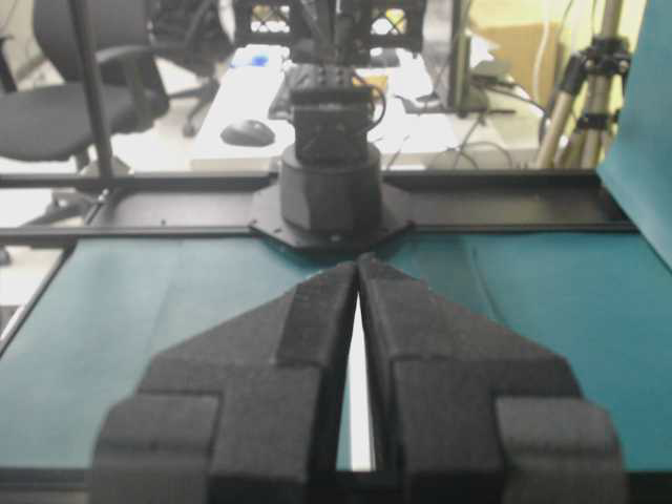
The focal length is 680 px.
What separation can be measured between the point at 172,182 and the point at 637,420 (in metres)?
0.524

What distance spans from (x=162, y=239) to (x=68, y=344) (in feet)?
0.542

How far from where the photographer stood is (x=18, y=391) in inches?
18.69

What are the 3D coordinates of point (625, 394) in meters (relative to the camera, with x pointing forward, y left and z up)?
(0.473, -0.204, -0.092)

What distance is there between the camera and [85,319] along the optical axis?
0.545 m

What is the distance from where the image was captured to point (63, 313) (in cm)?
55.0

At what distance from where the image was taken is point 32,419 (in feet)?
1.494

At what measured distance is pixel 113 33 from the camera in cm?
199.0

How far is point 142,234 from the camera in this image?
2.149ft

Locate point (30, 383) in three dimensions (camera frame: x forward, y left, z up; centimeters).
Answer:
(48.2, 21.3, -8.6)

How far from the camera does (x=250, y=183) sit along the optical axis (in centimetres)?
76.3

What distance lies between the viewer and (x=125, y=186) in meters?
0.756

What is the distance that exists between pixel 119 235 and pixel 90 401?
0.222 m

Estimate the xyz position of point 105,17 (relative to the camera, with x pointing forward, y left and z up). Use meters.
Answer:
(1.974, 0.655, 0.708)

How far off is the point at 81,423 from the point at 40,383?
54 millimetres

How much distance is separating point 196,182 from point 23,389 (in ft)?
1.113

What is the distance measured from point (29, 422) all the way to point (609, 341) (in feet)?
1.388

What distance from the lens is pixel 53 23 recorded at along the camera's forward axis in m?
2.070
